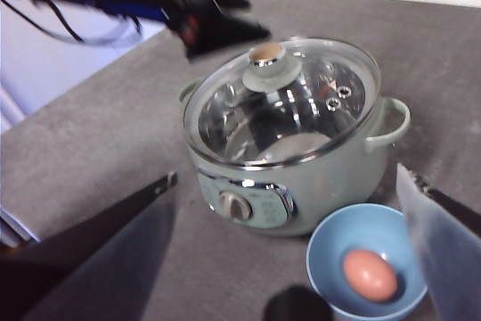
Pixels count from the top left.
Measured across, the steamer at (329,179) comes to 23.2 centimetres.
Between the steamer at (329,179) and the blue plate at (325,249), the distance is 7.5 centimetres.
